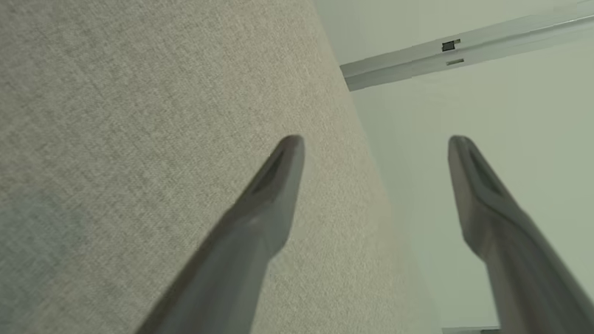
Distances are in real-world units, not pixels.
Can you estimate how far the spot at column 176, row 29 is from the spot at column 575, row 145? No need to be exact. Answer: About 81 centimetres, straight-line.
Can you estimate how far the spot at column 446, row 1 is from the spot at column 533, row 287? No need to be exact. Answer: About 66 centimetres, straight-line.
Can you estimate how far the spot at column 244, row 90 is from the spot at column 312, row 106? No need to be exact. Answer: About 10 centimetres, straight-line.
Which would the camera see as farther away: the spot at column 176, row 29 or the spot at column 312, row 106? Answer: It would be the spot at column 312, row 106.
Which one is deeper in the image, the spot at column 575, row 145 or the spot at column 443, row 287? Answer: Looks like the spot at column 443, row 287.
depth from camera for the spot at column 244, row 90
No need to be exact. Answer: It's about 23 centimetres away.
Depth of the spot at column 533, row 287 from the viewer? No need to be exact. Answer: Maybe 6 centimetres.
